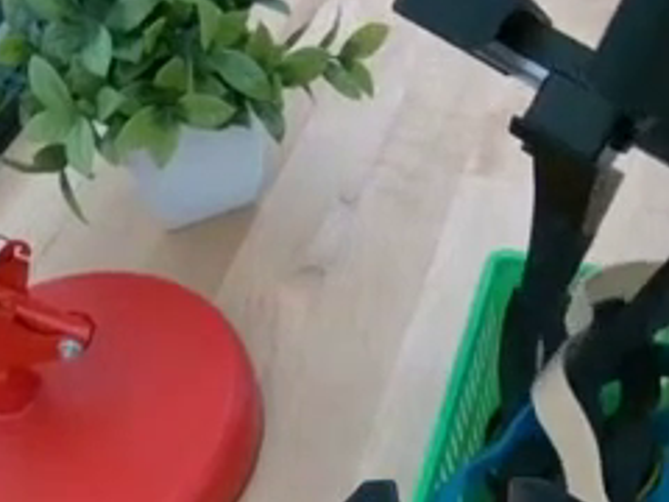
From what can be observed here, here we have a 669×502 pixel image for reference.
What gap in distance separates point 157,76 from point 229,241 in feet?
0.370

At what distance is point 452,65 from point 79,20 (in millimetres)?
242

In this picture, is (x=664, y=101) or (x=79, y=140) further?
(x=79, y=140)

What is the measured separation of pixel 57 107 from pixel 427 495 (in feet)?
0.692

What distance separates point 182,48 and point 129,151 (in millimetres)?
46

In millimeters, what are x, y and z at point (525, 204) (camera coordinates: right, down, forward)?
(95, -22, 453)

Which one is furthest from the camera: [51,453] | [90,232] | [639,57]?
[90,232]

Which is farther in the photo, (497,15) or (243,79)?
(243,79)

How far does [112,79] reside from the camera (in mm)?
361

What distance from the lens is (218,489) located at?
340 millimetres

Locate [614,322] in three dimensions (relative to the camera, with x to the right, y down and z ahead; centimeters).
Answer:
(8.2, 2.1, 26.2)

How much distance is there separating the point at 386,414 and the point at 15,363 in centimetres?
14.8

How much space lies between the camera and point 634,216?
44.1 cm

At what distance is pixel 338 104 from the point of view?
519 mm

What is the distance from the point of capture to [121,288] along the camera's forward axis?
1.314 feet

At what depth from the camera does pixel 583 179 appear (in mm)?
246

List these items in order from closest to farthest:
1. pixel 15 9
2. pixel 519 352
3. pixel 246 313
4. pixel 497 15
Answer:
1. pixel 497 15
2. pixel 519 352
3. pixel 15 9
4. pixel 246 313

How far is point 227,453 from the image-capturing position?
0.344 m

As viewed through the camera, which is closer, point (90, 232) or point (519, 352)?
point (519, 352)

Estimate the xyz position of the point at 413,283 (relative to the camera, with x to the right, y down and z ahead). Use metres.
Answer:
(0.037, 0.016, 0.423)

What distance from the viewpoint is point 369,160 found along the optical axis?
485 millimetres

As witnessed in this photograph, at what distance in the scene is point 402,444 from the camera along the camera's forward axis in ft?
1.191

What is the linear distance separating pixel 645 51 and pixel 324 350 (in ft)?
0.738
